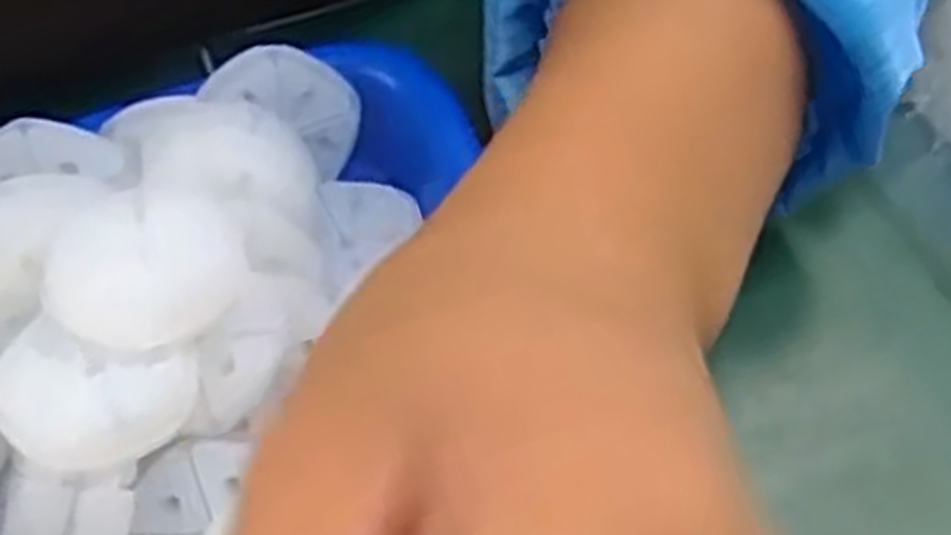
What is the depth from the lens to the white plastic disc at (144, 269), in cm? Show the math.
Edge pixels: (42, 272), (248, 272)
True span across the line of sight ≈ 4.2 cm
Span in pixels = 248 - 42 = 206 px
Focal length ≈ 1190 px
Depth = focal length * true span / span in pixels = 1190 * 4.2 / 206 = 24.3 cm
